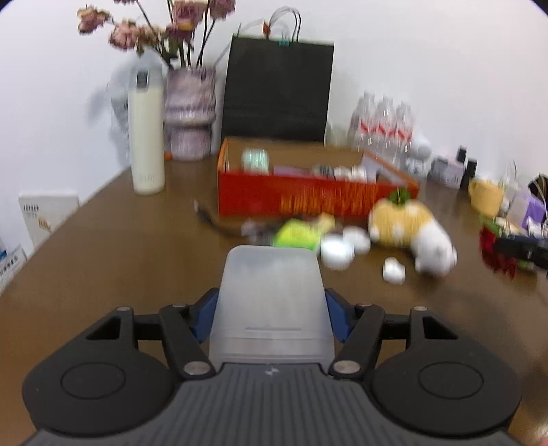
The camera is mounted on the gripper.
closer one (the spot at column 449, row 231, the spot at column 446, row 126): The spot at column 449, row 231.
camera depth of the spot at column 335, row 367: 6.1 centimeters.
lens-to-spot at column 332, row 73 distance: 61.4 centimeters.
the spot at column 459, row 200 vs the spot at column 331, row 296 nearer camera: The spot at column 331, row 296.
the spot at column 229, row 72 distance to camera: 51.7 centimeters.
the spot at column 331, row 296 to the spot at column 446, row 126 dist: 89.3 centimeters.
